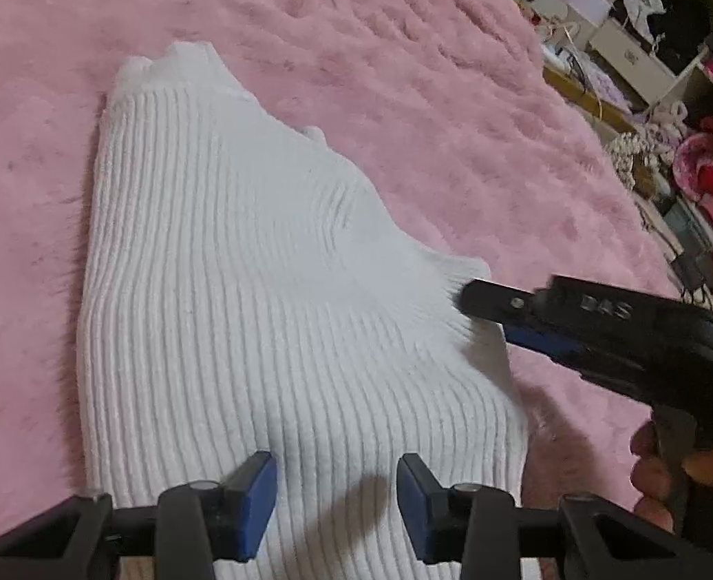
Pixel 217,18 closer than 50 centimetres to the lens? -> yes
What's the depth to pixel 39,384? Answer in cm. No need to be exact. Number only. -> 16
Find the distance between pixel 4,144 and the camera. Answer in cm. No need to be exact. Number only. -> 21
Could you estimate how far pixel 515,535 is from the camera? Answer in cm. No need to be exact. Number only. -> 8
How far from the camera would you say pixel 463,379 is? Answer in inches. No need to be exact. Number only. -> 8
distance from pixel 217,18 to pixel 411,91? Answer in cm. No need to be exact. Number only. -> 20
